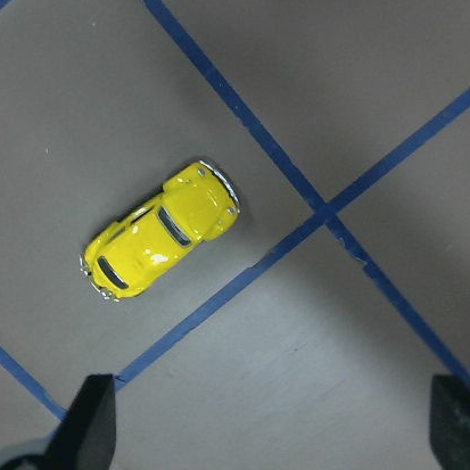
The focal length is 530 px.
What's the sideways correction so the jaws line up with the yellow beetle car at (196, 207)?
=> To line the gripper up with the yellow beetle car at (196, 207), it needs to move 34 millimeters to the left.
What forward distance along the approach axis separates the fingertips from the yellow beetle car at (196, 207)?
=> For the fingertips to be even with the yellow beetle car at (196, 207), the arm must advance 173 millimeters.
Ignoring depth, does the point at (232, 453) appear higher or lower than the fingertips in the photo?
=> In the photo, the point at (232, 453) appears lower than the fingertips.
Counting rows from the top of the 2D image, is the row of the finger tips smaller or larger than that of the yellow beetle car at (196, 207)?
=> The row number is larger for the finger tips.
